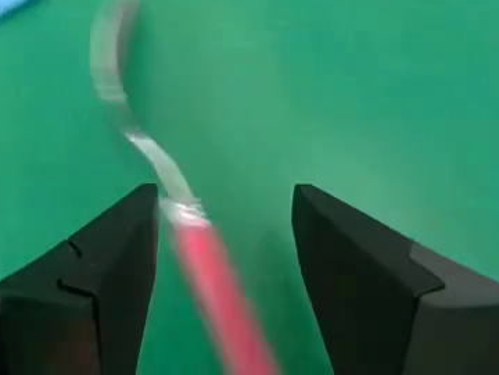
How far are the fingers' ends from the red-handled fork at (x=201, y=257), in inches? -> 1.1 in
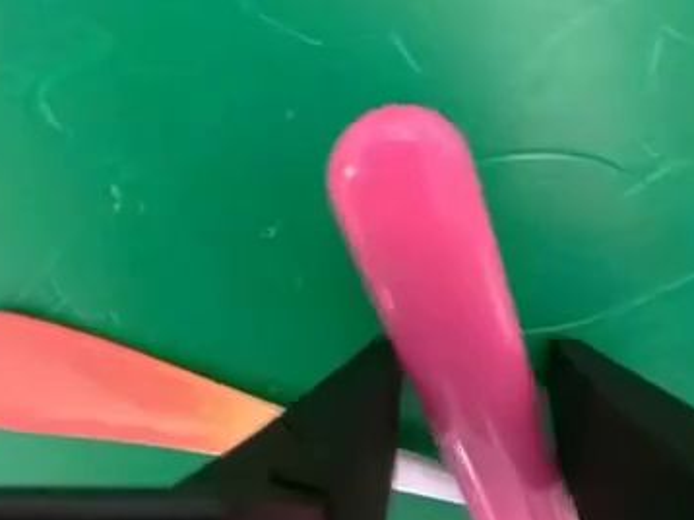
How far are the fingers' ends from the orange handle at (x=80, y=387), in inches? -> 2.5 in
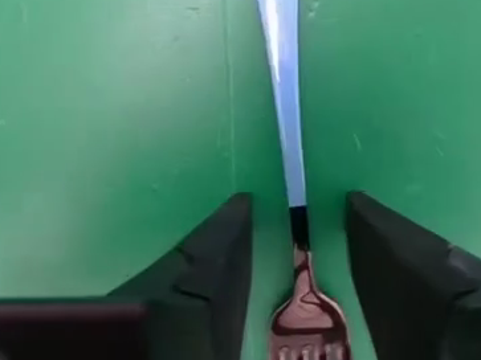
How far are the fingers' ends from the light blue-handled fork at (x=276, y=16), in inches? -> 1.9 in
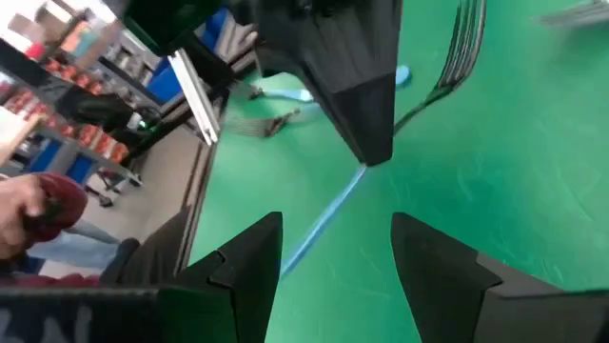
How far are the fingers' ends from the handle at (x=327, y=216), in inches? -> 4.5 in
